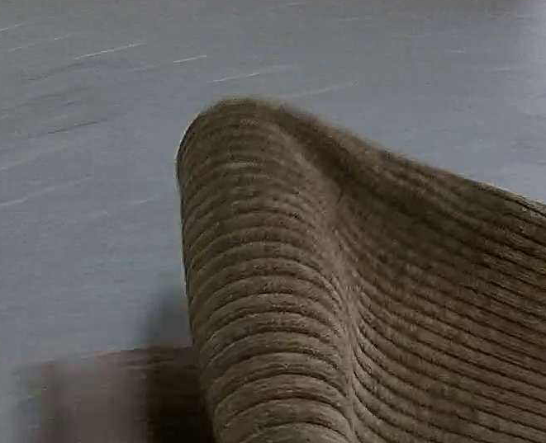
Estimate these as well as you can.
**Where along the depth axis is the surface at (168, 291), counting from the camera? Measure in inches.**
13.9

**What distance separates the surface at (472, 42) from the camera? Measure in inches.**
25.3

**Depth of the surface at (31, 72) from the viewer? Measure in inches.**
17.5

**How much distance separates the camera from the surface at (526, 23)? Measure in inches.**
28.5

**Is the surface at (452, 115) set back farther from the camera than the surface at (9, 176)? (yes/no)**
Yes.

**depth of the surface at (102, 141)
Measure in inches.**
16.3

